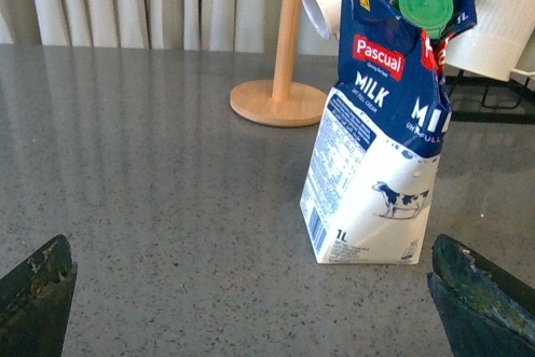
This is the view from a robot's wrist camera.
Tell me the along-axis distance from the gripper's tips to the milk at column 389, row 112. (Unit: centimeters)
14.6

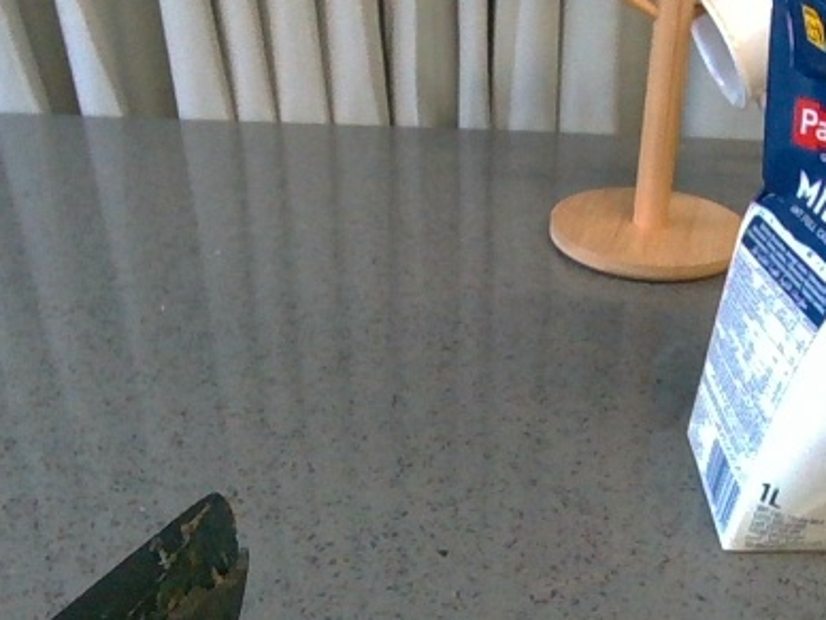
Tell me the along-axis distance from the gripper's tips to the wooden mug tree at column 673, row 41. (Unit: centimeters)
40.0

